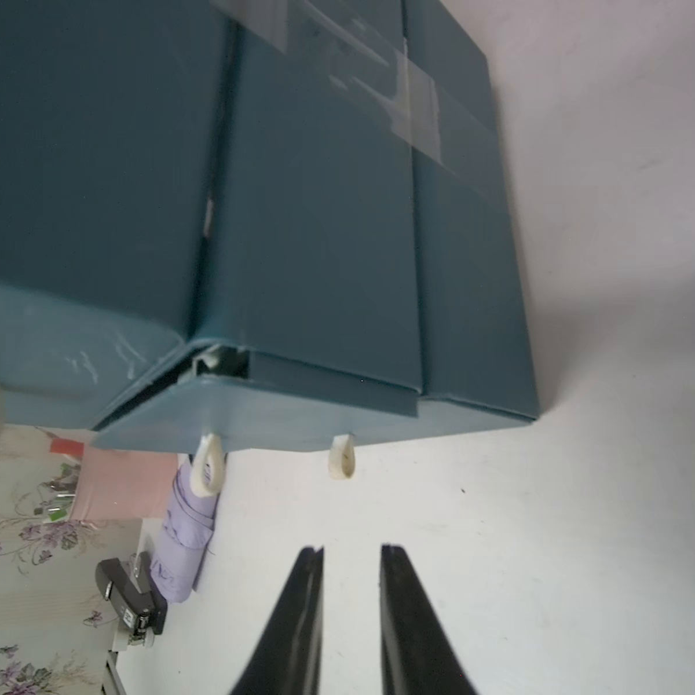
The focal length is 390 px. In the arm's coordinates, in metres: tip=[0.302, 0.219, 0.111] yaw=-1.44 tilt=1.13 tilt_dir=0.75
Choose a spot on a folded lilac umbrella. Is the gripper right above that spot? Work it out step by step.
Folded lilac umbrella: pixel (184, 541)
Where the gripper would land: (544, 547)
Error right in the picture: about -0.354 m
Error up in the picture: about -0.019 m
Picture right, in the arm's axes = (cos(yaw), sin(yaw)) = (cos(-1.44), sin(-1.44)) = (0.130, -0.991)
Picture up, in the arm's axes = (-sin(yaw), cos(yaw)) = (0.991, 0.130)
Move = error right * picture right + error up * picture up = -0.354 * (0.130, -0.991) + (-0.019) * (0.991, 0.130) = (-0.065, 0.348) m
Goal = tip + move = (0.302, 0.219) + (-0.065, 0.348) = (0.237, 0.567) m
Length of the move = sqrt((-0.065)^2 + 0.348^2) = 0.354 m
Lined up (within 0.02 m)? 0.354 >= 0.02, so no
